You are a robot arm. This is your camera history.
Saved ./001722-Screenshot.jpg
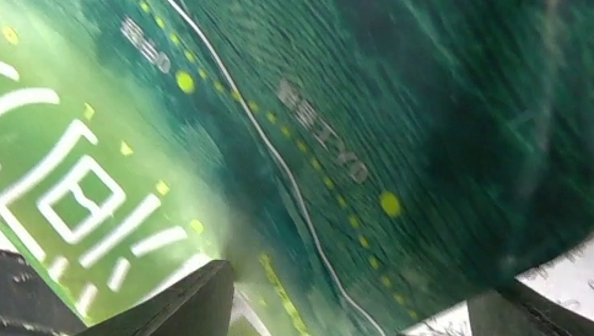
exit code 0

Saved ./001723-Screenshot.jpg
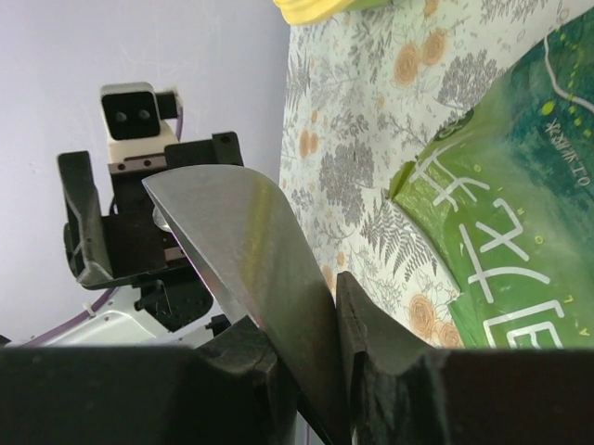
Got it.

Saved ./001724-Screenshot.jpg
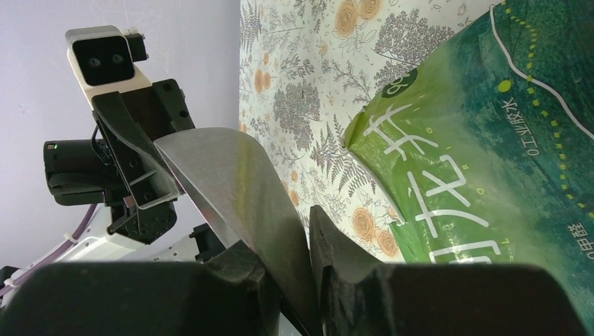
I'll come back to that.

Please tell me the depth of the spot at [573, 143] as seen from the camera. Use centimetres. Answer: 10.9
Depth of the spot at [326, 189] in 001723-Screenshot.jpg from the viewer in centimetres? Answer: 56.0
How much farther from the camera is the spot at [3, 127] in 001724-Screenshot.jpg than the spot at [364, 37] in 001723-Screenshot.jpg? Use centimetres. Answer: 10.8
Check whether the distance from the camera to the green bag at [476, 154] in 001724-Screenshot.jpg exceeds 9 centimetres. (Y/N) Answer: Y
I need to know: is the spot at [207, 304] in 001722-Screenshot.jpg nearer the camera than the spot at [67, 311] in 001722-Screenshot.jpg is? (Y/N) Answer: Y
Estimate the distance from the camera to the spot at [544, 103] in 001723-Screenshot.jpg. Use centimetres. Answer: 14.2
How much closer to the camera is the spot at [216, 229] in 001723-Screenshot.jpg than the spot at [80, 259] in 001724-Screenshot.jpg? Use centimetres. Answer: 26.2
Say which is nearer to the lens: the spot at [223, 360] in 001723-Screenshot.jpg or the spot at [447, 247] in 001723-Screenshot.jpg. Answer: spot at [223, 360] in 001723-Screenshot.jpg
